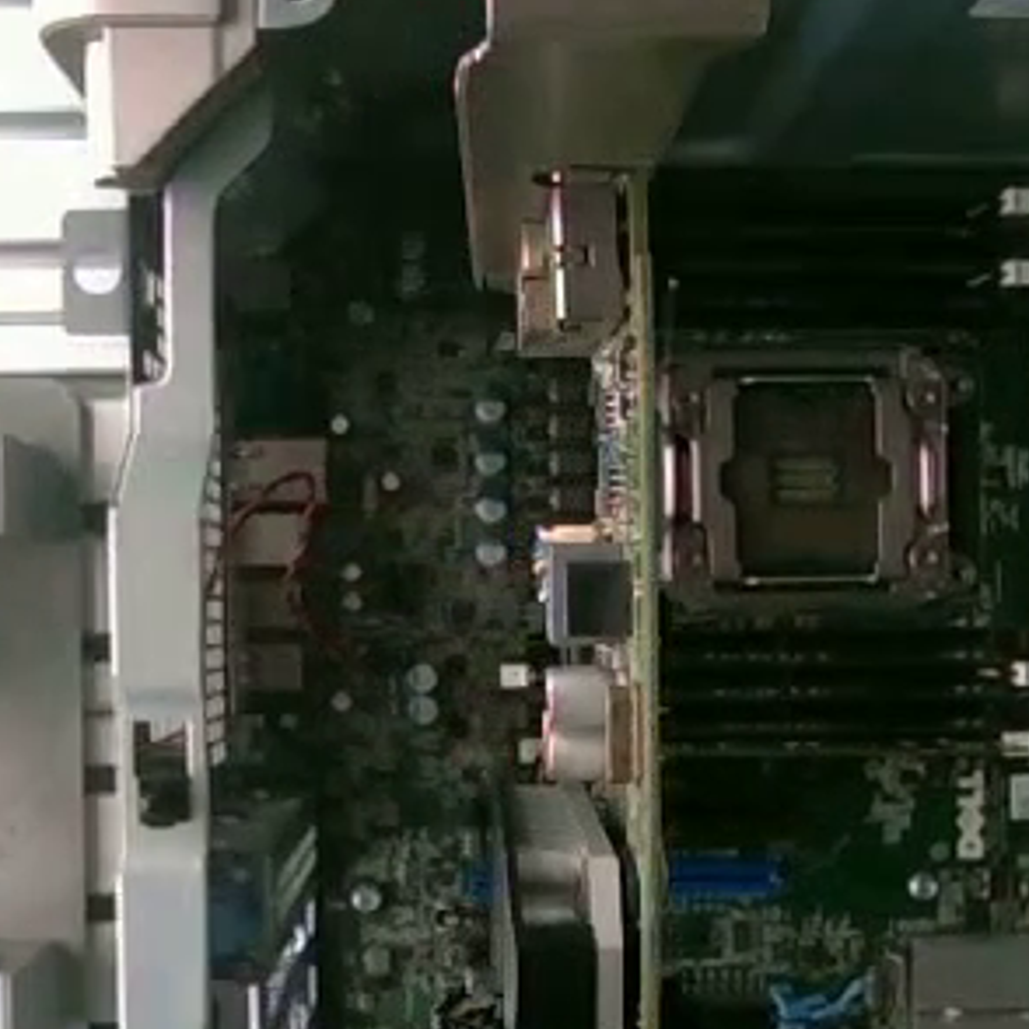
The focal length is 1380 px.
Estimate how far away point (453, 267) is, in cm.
40.0
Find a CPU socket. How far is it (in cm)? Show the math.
Location: (806, 456)
Opposite edges: (815, 355), (815, 596)
Size in the image = 596 - 355 = 241 px
Actual size ≈ 7.1 cm
Depth = focal length · actual size / size in the image = 1380 · 7.1 / 241 = 40.7 cm
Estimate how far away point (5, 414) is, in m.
0.416
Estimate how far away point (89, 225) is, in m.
0.267
